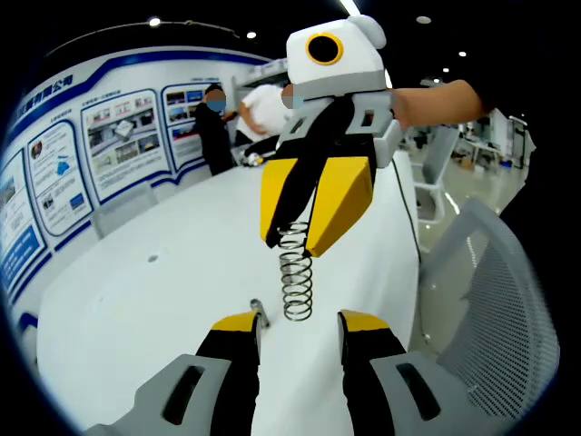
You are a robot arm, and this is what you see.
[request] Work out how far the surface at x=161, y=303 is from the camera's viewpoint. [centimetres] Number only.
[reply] 28.8
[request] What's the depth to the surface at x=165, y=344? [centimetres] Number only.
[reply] 21.0
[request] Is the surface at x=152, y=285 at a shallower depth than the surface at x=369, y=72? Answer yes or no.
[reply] no
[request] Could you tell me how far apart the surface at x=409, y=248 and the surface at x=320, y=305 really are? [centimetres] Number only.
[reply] 23.1
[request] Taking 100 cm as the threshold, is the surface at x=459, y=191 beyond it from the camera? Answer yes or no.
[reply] yes
